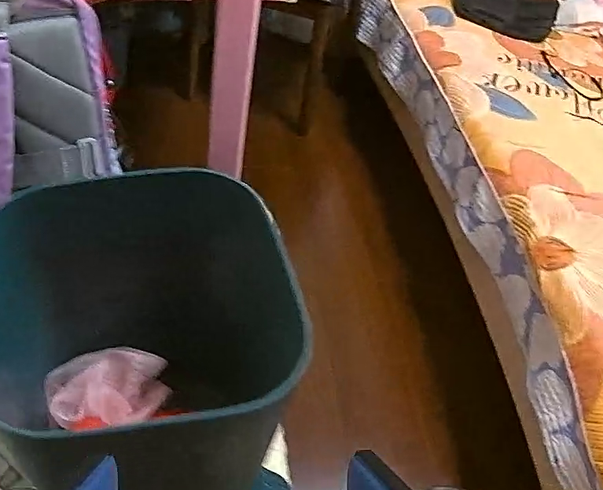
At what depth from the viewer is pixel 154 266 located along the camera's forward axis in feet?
1.71

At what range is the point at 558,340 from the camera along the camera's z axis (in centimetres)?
83.8

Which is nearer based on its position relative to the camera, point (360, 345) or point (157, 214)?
point (157, 214)

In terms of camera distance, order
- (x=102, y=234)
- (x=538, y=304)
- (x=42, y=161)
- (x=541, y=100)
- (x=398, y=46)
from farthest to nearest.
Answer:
(x=398, y=46), (x=541, y=100), (x=538, y=304), (x=42, y=161), (x=102, y=234)

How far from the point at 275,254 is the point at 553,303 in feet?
2.02

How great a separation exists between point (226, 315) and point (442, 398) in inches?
29.74

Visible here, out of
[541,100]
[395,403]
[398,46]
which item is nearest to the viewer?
[395,403]

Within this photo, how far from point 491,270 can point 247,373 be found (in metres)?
0.67

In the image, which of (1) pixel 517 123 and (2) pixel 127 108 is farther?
(2) pixel 127 108

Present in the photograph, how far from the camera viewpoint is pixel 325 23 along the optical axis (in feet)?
4.75

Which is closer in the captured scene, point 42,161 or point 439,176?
point 42,161

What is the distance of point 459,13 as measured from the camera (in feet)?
5.09

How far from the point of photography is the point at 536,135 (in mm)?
1144

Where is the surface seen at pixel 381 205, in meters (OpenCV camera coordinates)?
(0.209, -0.104, 1.527)

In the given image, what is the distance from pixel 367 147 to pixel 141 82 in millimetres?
719

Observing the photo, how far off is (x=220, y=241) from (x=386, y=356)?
0.78m

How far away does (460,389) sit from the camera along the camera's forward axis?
1172 mm

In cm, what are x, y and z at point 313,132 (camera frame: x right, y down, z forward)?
(3.8, -32.9, 170.3)

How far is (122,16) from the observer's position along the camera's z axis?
112.1cm

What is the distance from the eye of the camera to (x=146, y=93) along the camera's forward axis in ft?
5.60

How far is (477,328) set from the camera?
1296mm

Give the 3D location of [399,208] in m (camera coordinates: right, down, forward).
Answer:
(0.257, -0.099, 1.532)

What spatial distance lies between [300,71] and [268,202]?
2.167ft
